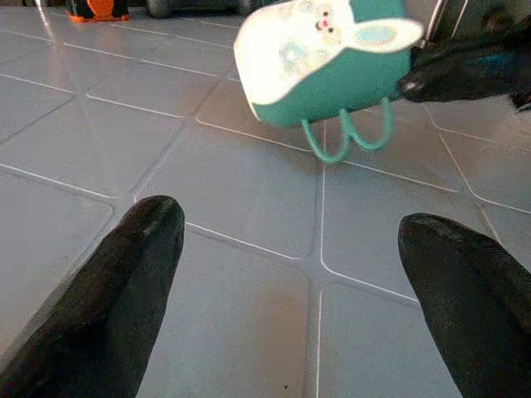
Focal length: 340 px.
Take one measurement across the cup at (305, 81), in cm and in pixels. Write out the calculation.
Real span ≈ 9.5 cm
Endpoints: (241, 81), (399, 81)
Span in pixels = 399 - 241 = 158 px
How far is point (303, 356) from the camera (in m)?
0.130
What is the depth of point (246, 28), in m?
0.205
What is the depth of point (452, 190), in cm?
23.3
